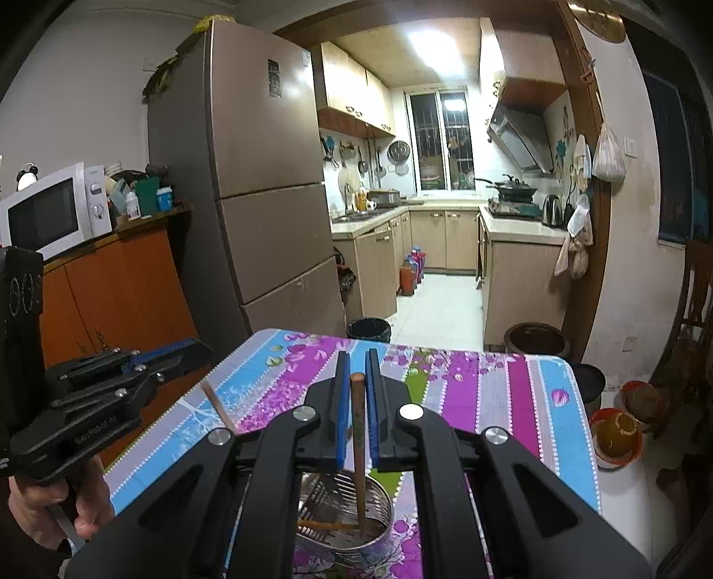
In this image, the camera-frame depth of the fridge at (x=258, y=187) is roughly 0.81 meters.
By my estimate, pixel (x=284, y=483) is 0.05 meters from the camera.
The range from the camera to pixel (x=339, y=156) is 2.44 meters.
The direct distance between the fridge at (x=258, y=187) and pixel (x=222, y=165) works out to 0.16 meters.
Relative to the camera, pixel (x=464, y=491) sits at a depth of 0.04 meters.
